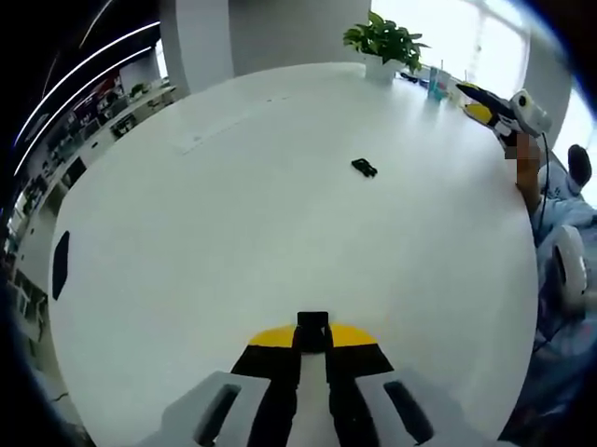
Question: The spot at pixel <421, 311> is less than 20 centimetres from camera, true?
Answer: yes

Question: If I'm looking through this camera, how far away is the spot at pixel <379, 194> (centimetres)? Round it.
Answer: about 20 centimetres

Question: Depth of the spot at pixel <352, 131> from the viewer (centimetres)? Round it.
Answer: about 28 centimetres

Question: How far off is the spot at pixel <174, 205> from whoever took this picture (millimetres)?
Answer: about 193 millimetres

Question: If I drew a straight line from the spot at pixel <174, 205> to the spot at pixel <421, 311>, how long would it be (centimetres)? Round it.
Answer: about 27 centimetres

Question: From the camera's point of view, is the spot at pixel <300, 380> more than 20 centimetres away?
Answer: no

